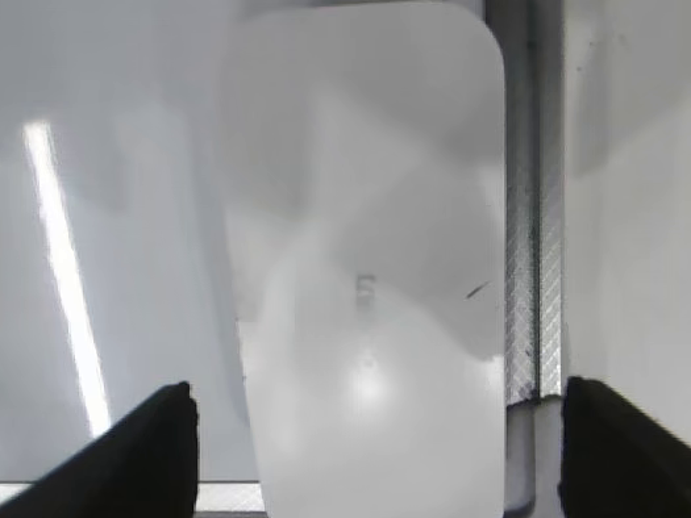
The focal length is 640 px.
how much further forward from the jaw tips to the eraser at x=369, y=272 34 millimetres
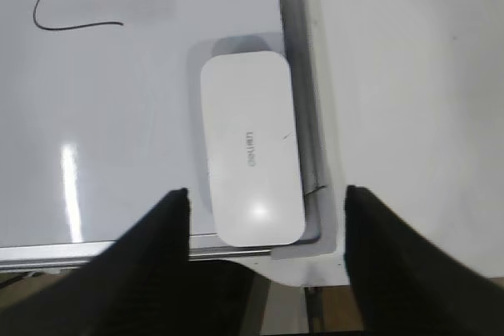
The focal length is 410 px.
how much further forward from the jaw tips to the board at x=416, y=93 182 millimetres
